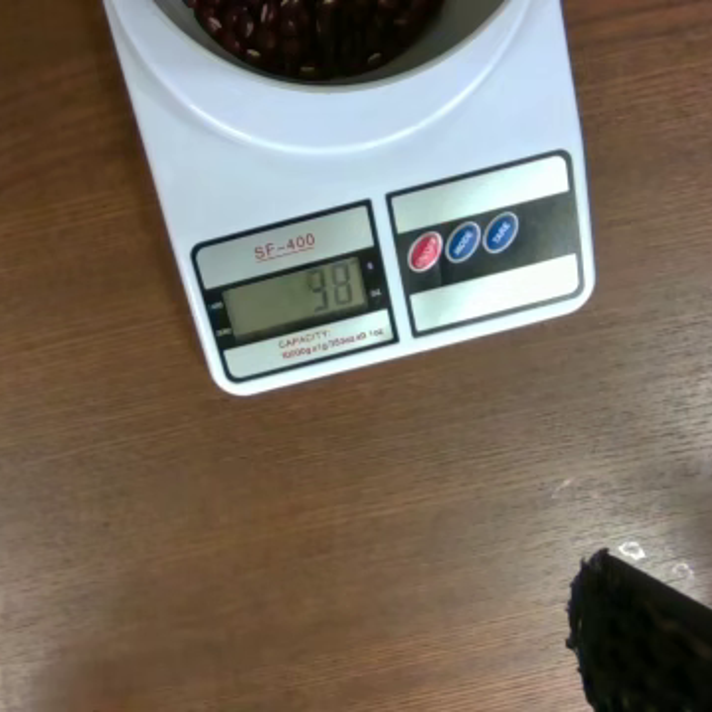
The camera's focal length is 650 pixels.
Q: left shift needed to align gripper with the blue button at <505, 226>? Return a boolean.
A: false
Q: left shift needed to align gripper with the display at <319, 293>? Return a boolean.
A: false
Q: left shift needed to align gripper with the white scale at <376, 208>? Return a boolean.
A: false
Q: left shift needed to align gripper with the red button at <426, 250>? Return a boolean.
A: false
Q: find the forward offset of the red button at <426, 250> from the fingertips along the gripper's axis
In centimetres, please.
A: approx. 16.2 centimetres
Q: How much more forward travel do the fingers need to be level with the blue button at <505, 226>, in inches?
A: approx. 6.5 inches
